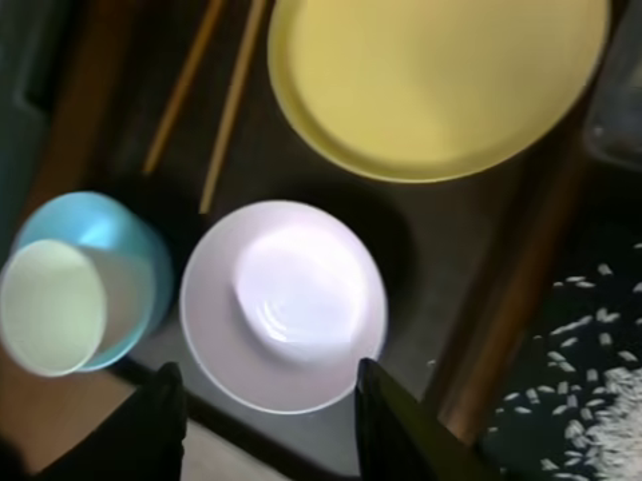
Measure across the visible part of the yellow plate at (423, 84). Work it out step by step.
Actual span: about 17.2 cm
Edge pixels: (274, 91), (581, 91)
Span in the image = 581 - 274 = 307 px
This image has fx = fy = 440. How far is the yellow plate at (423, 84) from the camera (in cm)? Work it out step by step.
Distance from the camera = focal length * actual span / span in the image = 440 * 17.2 / 307 = 24.7 cm
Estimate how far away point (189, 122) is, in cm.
32.2
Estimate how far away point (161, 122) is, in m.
0.330
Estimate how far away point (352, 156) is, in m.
0.278
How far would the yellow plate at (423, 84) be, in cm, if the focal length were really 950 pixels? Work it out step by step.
Distance from the camera = focal length * actual span / span in the image = 950 * 17.2 / 307 = 53.2 cm
